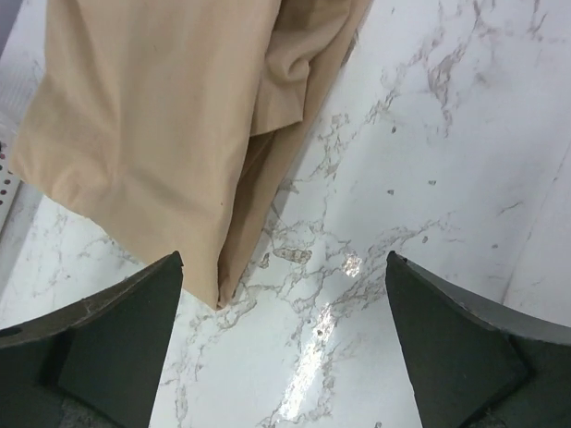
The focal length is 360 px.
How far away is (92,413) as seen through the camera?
83 mm

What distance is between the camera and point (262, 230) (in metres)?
0.242

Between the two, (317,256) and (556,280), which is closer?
(556,280)

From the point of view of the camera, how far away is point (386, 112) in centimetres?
21.7

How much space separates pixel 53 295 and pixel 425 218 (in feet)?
1.071

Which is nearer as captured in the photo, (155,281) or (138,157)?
(155,281)

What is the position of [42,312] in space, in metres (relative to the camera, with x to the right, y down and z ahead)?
(-0.226, 0.092, 0.333)

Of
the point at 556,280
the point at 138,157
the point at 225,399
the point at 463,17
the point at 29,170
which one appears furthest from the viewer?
the point at 29,170

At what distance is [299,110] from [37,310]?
0.308 m

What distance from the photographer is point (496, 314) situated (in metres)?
0.085

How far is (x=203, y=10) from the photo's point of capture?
8.63 inches

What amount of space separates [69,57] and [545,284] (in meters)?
0.361

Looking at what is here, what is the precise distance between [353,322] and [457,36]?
0.175m

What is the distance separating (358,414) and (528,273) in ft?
0.377

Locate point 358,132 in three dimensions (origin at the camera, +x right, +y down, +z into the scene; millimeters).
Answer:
(45, -50, 223)

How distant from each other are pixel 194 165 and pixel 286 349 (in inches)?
5.04

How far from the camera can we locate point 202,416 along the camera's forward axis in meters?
0.240

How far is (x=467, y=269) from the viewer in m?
0.185

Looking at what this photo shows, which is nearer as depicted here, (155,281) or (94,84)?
(155,281)

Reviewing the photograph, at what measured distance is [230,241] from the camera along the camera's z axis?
240 mm

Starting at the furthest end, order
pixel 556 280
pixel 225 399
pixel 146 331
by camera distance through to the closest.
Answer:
1. pixel 225 399
2. pixel 556 280
3. pixel 146 331

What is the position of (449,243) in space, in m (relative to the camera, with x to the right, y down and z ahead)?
(0.087, 0.016, 0.190)

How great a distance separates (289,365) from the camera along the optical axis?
21.9 cm
